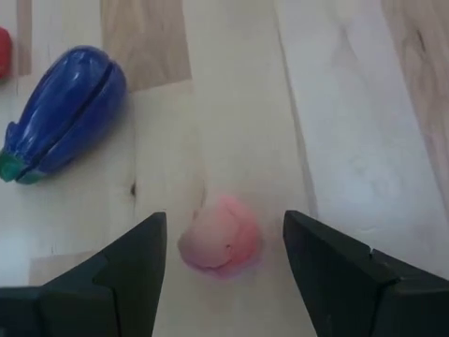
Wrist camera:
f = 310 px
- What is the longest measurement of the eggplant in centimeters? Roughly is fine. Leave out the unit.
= 7
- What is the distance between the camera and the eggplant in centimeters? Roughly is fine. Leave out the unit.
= 13
